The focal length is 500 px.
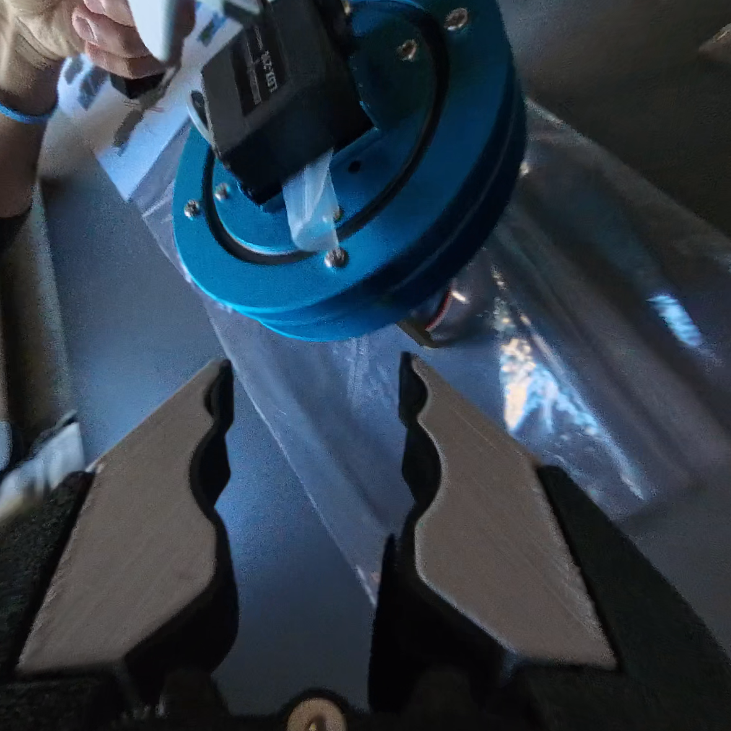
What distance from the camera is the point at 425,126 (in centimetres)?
14.4

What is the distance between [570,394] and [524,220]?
0.234 ft

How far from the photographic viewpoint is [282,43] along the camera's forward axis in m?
0.141

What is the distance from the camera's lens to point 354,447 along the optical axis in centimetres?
20.8

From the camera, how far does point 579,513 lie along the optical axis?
0.275 ft

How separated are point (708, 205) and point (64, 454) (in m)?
0.572

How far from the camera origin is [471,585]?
0.070 m

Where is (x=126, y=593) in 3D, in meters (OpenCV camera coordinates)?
(-0.034, 0.032, 0.064)

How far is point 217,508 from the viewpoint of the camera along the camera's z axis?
0.231 meters

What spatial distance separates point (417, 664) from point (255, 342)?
0.527ft

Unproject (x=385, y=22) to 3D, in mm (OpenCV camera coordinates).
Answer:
(4, -101, 162)

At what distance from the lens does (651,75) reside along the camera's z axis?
19.9 cm

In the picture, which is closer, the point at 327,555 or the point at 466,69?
the point at 466,69

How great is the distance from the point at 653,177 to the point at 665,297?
4.4cm

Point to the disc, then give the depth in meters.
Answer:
(282, 292), 0.149 meters

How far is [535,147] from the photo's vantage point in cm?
21.1
